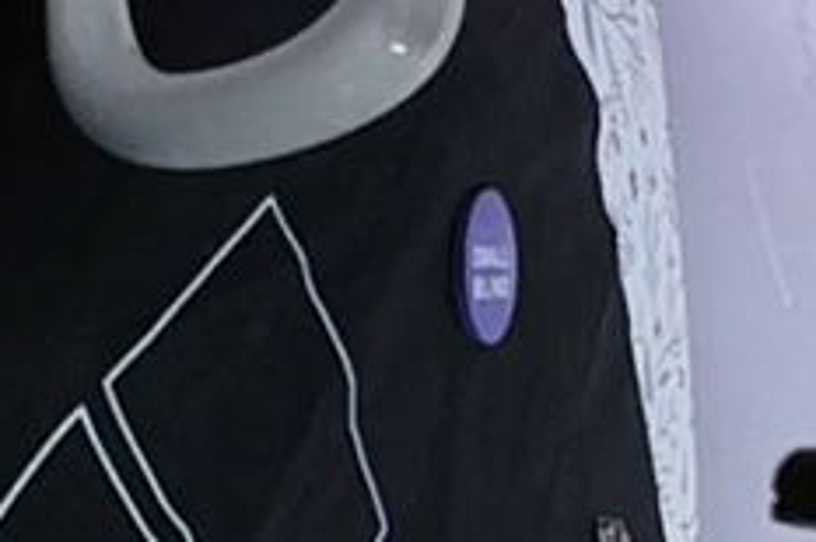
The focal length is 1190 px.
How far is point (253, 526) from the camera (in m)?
0.24
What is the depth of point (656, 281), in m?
0.58
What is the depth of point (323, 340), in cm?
26.9
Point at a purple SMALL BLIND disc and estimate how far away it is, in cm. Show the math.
Pixel: (485, 232)
Edges: (486, 190), (486, 344)
Span in pixels = 344 − 190 = 154 px
Physical span ≈ 4.6 cm
Depth = focal length × physical span ÷ span in pixels = 1190 × 4.6 ÷ 154 = 35.5 cm
